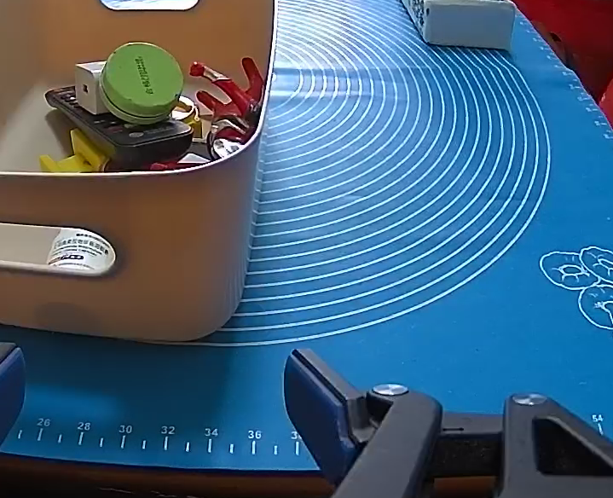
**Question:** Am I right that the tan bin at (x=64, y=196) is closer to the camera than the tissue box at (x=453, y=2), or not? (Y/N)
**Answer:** Y

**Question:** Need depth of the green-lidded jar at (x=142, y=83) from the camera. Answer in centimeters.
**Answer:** About 35.3 cm

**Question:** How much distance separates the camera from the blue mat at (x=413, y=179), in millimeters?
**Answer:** About 436 mm

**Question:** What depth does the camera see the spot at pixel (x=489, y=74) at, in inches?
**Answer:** About 22.0 in

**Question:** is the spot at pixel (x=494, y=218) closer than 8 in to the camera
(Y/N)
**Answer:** N

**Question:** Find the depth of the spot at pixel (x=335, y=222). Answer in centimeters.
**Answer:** About 39.9 cm

